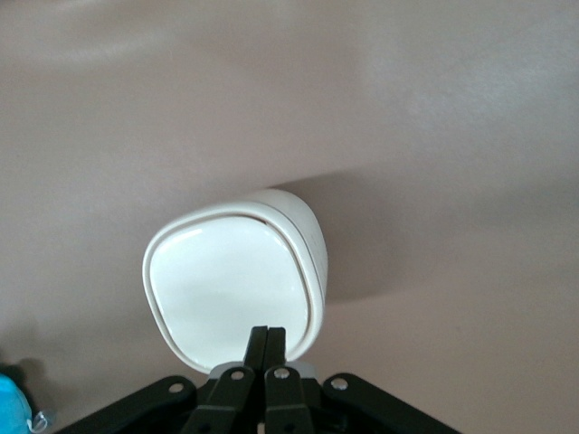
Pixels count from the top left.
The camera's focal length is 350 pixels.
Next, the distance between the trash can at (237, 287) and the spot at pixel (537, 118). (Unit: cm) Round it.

Roughly 30 cm.

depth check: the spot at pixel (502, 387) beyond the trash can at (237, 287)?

Yes.

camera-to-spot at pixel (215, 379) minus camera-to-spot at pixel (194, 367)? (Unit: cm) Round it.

Roughly -15 cm.

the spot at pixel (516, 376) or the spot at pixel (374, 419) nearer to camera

The spot at pixel (374, 419).

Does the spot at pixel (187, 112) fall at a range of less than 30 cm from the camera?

No.

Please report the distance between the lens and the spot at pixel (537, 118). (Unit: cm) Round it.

Roughly 31 cm.

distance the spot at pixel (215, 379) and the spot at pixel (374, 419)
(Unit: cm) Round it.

Roughly 5 cm.

